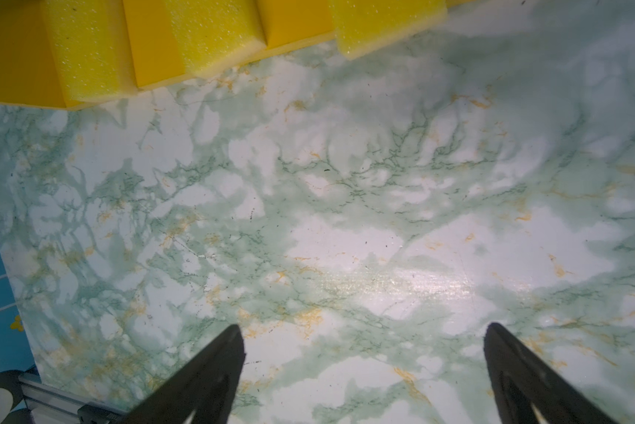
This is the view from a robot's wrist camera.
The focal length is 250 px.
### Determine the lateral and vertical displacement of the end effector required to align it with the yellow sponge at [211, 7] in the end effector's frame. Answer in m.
left: 0.110, up: 0.123

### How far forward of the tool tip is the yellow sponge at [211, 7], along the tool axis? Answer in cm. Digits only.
16.1

